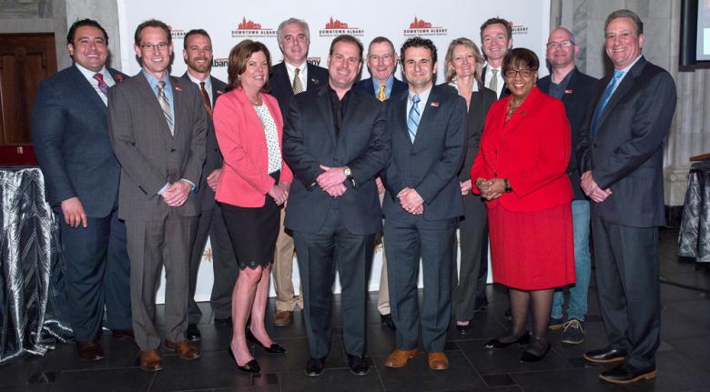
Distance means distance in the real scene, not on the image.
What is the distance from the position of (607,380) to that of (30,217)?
355 cm

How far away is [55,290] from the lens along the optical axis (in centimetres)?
385

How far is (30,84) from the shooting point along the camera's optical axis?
27.9 ft

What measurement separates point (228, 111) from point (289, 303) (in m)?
1.74

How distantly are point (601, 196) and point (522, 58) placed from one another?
0.86 m

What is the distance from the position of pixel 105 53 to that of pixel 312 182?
5.57 ft

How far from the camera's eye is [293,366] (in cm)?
336

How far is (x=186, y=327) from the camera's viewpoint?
140 inches

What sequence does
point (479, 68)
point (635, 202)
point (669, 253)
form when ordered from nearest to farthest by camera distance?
point (635, 202) → point (479, 68) → point (669, 253)

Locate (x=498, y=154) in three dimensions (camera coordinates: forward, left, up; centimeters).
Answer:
(328, -82, 24)

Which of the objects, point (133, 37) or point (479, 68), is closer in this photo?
point (479, 68)

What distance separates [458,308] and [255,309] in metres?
1.36

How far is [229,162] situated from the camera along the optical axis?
3078mm

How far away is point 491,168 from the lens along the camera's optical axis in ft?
11.0

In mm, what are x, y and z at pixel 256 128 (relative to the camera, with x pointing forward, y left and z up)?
(3133, 537, 367)

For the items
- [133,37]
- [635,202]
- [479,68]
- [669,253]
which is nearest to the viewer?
[635,202]

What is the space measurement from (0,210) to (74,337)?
37.8 inches

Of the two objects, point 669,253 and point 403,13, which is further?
point 669,253

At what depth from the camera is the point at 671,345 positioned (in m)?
3.61

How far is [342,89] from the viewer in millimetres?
3078

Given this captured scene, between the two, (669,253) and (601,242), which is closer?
(601,242)

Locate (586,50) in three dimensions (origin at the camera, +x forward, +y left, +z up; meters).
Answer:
(6.05, -2.44, 1.53)

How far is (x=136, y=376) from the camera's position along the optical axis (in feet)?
10.7
